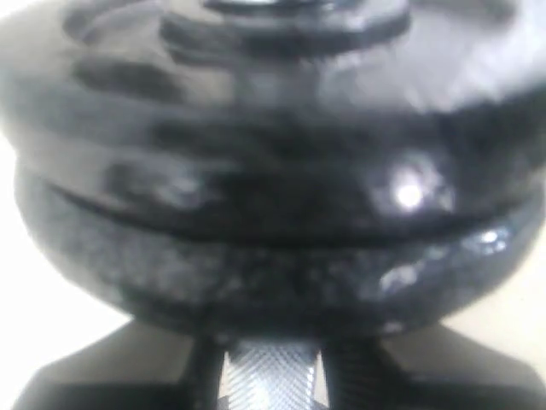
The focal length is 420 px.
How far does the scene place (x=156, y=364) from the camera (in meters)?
0.06

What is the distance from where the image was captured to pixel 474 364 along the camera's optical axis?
63 mm

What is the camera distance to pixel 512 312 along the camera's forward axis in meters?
0.22

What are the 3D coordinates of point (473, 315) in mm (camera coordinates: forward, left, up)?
(222, -106, -68)

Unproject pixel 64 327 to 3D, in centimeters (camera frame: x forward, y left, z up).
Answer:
(22.3, 10.9, -7.4)

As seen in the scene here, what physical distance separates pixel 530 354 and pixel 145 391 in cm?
23.1

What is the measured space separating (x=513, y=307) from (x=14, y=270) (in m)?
0.27

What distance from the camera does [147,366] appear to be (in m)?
0.06

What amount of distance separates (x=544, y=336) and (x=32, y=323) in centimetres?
26.8

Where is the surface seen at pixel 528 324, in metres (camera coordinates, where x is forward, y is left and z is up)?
(0.221, -0.134, -0.072)

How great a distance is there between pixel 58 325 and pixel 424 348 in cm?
21.2

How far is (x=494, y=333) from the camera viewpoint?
0.726ft

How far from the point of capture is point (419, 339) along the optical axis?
0.07 m

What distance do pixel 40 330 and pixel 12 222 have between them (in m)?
0.06

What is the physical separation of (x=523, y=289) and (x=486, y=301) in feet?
0.07

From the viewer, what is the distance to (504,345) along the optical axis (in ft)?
0.72

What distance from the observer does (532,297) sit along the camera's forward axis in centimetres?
22.2

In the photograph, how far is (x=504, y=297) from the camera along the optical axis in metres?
0.22
